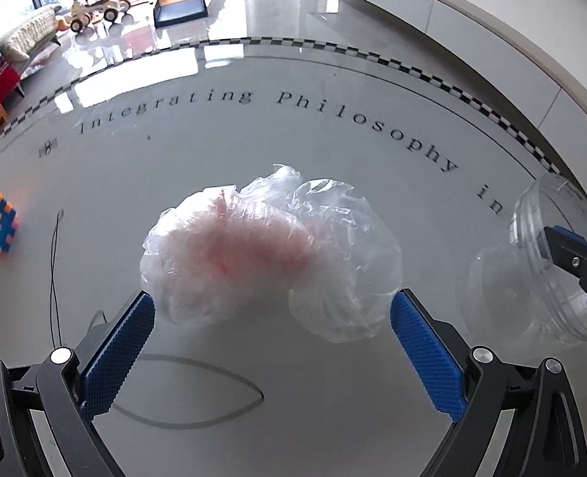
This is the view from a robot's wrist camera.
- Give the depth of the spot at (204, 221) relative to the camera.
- about 11.5 centimetres
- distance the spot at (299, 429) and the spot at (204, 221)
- about 10.2 centimetres
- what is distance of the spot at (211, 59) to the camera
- about 25.8 centimetres
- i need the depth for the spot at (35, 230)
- about 15.3 centimetres
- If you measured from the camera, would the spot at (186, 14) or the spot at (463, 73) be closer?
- the spot at (463, 73)
